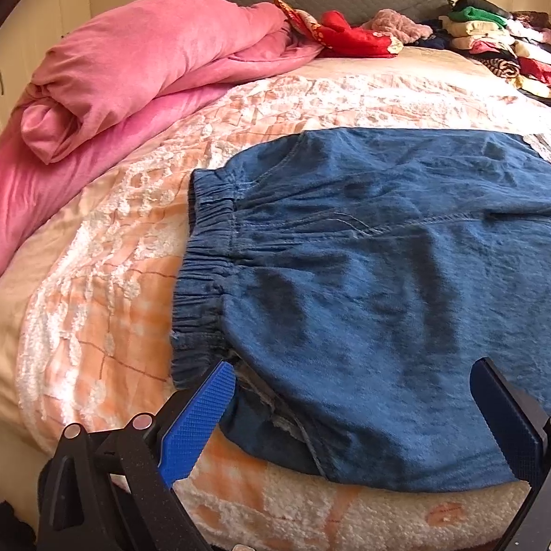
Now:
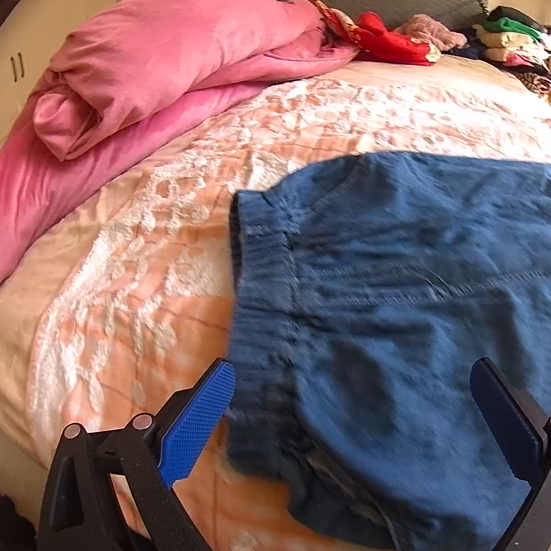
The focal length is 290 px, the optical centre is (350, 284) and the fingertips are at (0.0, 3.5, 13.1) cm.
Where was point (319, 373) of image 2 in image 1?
[245, 297]
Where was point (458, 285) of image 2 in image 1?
[378, 226]
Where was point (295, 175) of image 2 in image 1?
[242, 154]
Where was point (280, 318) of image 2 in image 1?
[219, 260]
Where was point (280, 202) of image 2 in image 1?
[229, 176]
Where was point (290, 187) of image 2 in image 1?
[238, 164]
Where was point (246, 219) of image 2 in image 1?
[200, 192]
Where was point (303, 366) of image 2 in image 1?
[232, 291]
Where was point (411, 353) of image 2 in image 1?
[326, 278]
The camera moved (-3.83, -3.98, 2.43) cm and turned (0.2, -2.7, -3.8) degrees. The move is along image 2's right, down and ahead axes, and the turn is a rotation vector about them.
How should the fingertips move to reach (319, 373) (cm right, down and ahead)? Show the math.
Match in image 1: (245, 297)
Lens distortion: small
Without the rotation = (245, 297) rotated by (-0.2, 2.7, 3.8) degrees = (260, 291)
Disparity in y = 291 - 373 = -82 px
Pixels from centre = 291 - 284 = 7 px
Depth = (focal length * move down - pixels from centre * move ahead) / disparity = (290 * (-3.98) - 7 * 2.43) / (-82) = (-1154.2 - 17.01) / (-82) = -1171.21 / (-82) = 14.3 cm
Right of the camera ~ -1.6 cm
Down from the camera ~ 4.6 cm
From the fingertips = (right, down, depth) - fingertips = (-1.6, 4.6, 14.3) - (0.0, 3.5, 13.1) = (-1.6, 1.1, 1.2) cm
Would closing now pinch that exact spot? maybe
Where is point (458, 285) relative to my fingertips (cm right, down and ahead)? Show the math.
Match in image 1: (378, 226)
Lens distortion: too large to triangulate
Depth ~ 18.1 cm
Right of the camera ~ 7.1 cm
Down from the camera ~ 0.1 cm
From the fingertips = (right, down, depth) - fingertips = (7.1, 0.1, 18.1) - (0.0, 3.5, 13.1) = (7.1, -3.4, 5.0) cm
Would closing now pinch that exact spot? no
